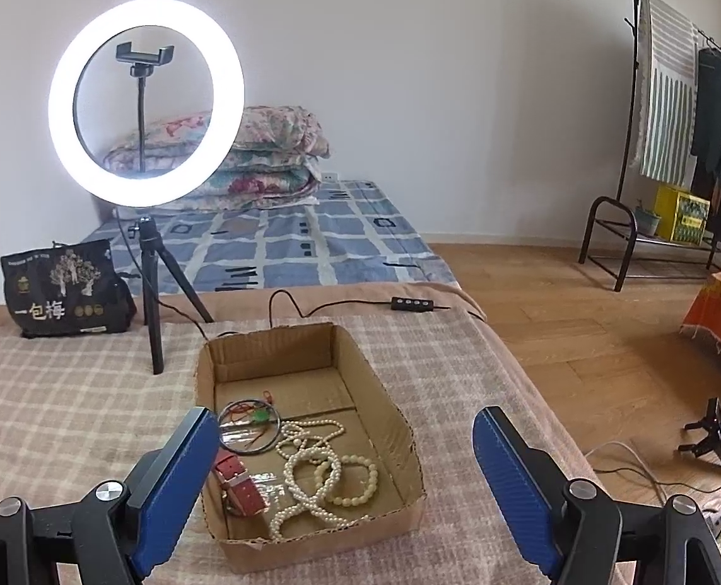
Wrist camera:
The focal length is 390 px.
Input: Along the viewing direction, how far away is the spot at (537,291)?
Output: 146.5 cm
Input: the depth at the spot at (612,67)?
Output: 148.9 cm
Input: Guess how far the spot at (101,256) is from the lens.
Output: 48.0 cm
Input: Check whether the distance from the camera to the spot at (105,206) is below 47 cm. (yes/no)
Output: No
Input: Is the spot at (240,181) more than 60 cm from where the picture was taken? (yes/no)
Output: Yes
